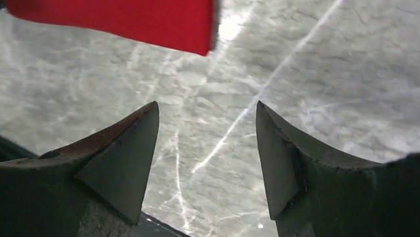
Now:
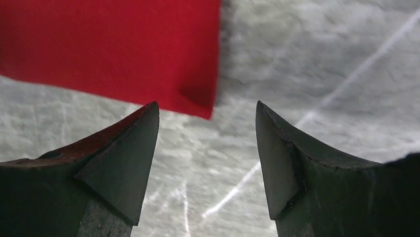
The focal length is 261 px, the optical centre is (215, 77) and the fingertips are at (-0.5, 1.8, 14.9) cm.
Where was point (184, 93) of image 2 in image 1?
[181, 40]
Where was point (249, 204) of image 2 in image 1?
[233, 160]
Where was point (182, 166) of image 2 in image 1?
[175, 115]
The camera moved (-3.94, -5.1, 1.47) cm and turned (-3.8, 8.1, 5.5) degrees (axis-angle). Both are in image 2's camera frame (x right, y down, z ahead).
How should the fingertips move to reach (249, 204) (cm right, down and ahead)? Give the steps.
In image 1: (233, 160)
Lens distortion: small
Corrected for the turn = (233, 160) rotated by (3.8, -8.1, -5.5) degrees = (203, 141)
Disparity in y = 141 - 204 = -63 px
Pixels from centre = 141 - 77 = 64 px
Depth = (focal length * move down - pixels from centre * move ahead) / disparity = (261 * (-5.1) - 64 * 1.47) / (-63) = (-1331.1 - 94.08) / (-63) = -1425.18 / (-63) = 22.6 cm
Right of the camera ~ 3.0 cm
Down from the camera ~ 11.1 cm
Offset = (right, down, depth) - fingertips = (3.0, 11.1, 22.6) - (-0.5, 1.8, 14.9) = (3.5, 9.3, 7.7) cm
Between the fingers? no
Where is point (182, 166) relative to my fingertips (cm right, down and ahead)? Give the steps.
In image 1: (175, 115)
Lens distortion: small
Corrected for the turn = (175, 115) rotated by (3.8, -8.1, -5.5) degrees = (140, 104)
Disparity in y = 104 - 166 = -62 px
Pixels from centre = 104 - 77 = 27 px
Depth = (focal length * move down - pixels from centre * move ahead) / disparity = (261 * (-5.1) - 27 * 1.47) / (-62) = (-1331.1 - 39.69) / (-62) = -1370.79 / (-62) = 22.1 cm
Right of the camera = (x - centre x) * depth / focal length = (182 - 215) * 22.1 / 261 = -2.8 cm
Down from the camera = (y - centre y) * depth / focal length = (166 - 77) * 22.1 / 261 = 7.5 cm
Offset = (right, down, depth) - fingertips = (-2.8, 7.5, 22.1) - (-0.5, 1.8, 14.9) = (-2.3, 5.7, 7.2) cm
Between the fingers? no
